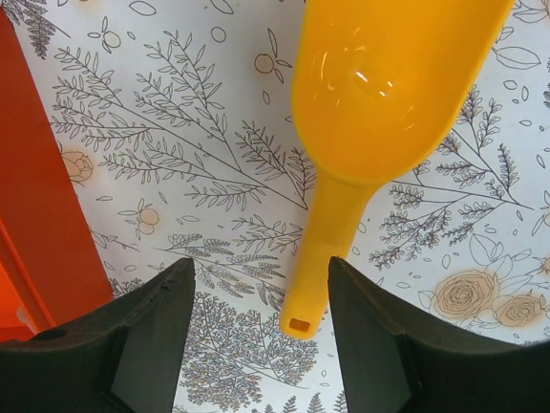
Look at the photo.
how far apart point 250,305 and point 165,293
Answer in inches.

It's about 5.1 inches.

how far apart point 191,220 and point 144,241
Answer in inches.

It's about 1.2 inches.

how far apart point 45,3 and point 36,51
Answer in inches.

It's about 0.8 inches.

